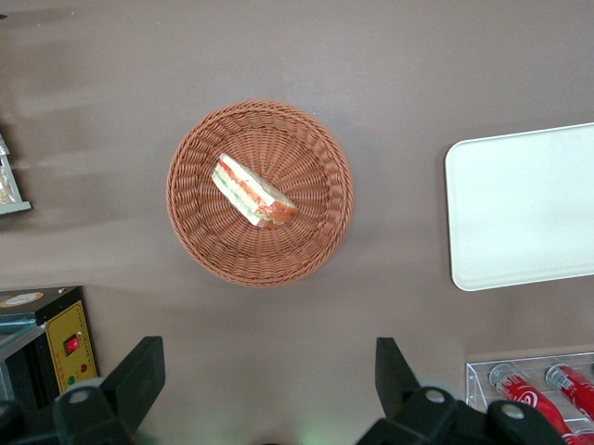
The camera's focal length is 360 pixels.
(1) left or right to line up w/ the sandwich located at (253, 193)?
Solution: Left.
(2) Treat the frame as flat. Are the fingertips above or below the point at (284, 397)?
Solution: Above.
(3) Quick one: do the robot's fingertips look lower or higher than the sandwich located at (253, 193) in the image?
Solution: Lower.
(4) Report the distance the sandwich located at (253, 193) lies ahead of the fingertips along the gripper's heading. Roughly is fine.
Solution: 355 millimeters.
